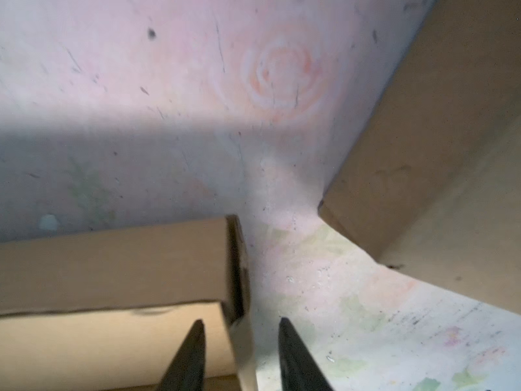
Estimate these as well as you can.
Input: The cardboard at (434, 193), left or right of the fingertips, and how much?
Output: Right: 6.3 cm
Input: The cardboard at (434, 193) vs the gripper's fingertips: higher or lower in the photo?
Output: Higher
